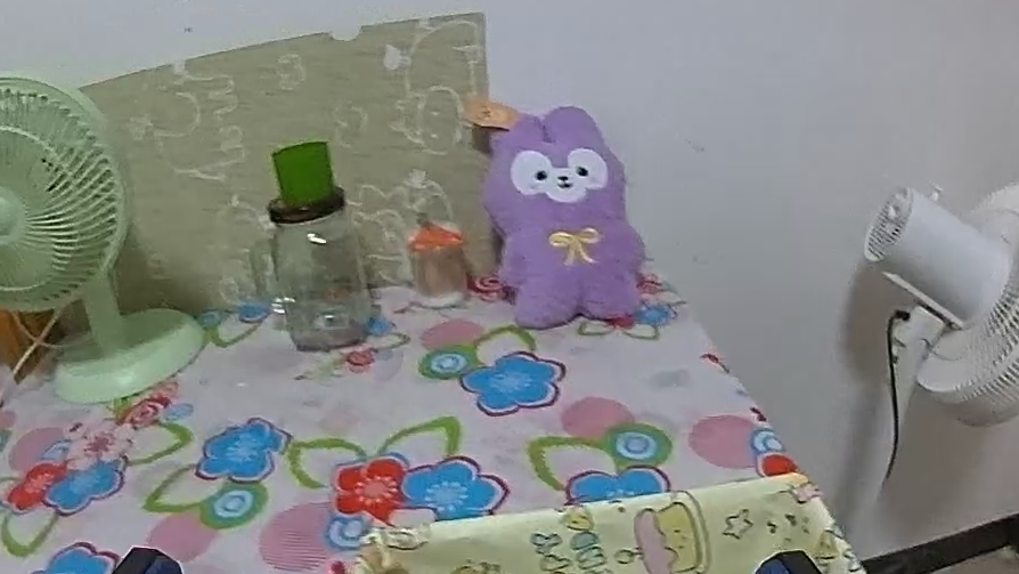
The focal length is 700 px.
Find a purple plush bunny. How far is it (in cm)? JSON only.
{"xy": [557, 182], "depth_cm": 63.0}
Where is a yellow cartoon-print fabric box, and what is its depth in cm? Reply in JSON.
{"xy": [506, 573], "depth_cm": 28.7}
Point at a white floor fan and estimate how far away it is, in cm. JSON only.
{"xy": [1000, 280], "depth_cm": 58.1}
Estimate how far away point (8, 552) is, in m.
0.42
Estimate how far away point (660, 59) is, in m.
0.67
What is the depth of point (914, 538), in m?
1.07
